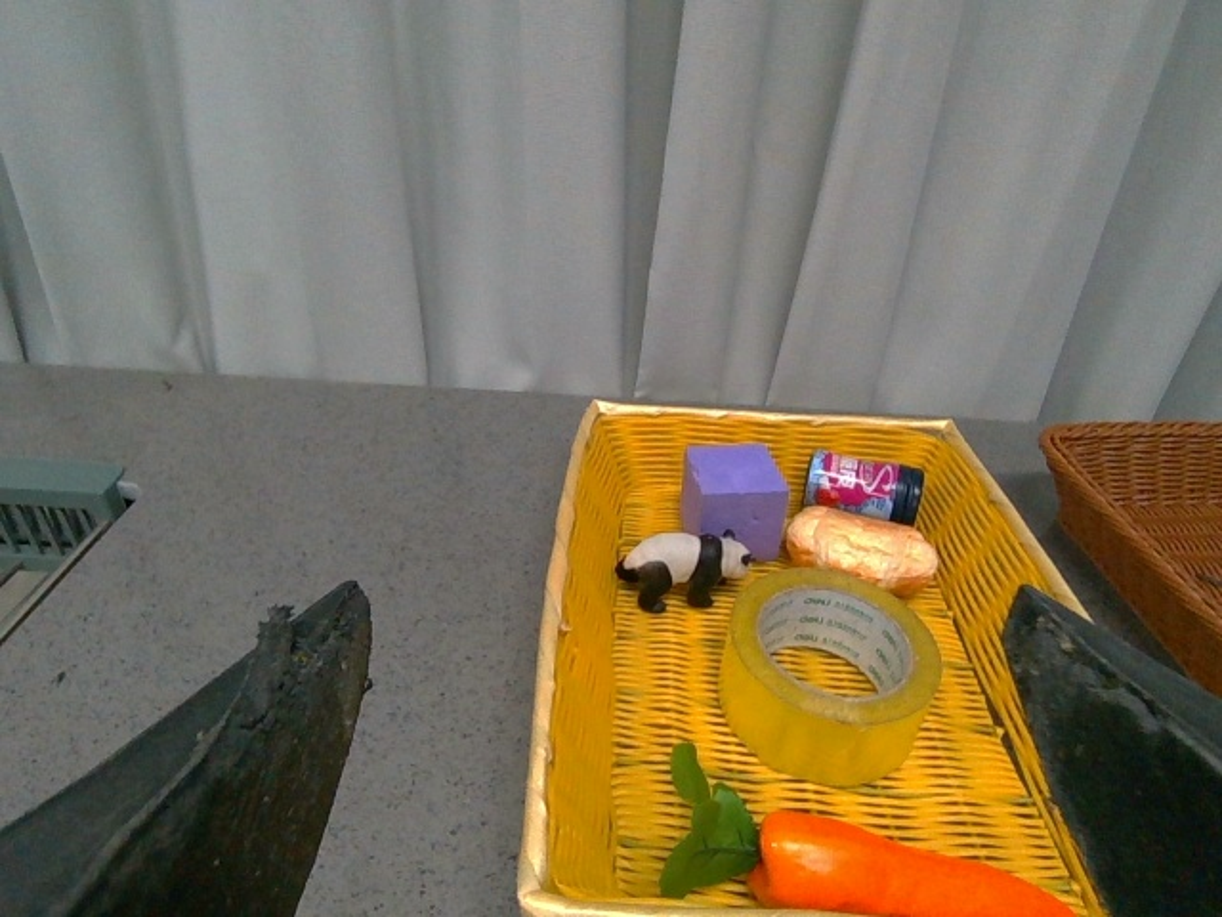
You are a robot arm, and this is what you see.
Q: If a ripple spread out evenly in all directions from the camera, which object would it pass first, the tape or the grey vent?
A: the tape
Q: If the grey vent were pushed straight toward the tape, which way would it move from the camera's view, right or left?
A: right
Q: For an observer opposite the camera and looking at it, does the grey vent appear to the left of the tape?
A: no
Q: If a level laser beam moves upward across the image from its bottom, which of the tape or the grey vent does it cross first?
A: the tape
